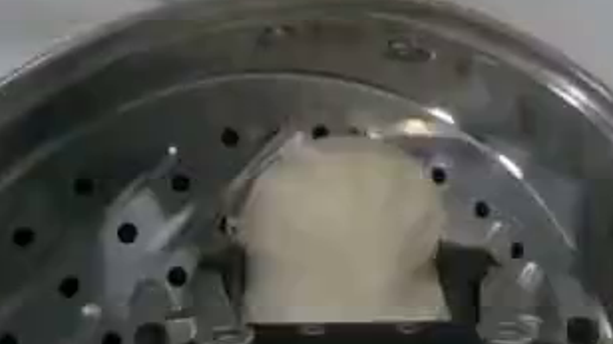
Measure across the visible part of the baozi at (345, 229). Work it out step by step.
True span ≈ 6.4 cm
Edges: (237, 229), (442, 229)
Span in the image = 442 - 237 = 205 px
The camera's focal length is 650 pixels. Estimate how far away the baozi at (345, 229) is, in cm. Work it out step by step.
Distance = focal length · true span / span in the image = 650 · 6.4 / 205 = 20.3 cm
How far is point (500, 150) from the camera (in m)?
0.242
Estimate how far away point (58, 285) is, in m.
0.213
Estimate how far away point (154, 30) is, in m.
0.163
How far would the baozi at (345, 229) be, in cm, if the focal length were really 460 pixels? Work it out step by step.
Distance = focal length · true span / span in the image = 460 · 6.4 / 205 = 14.4 cm
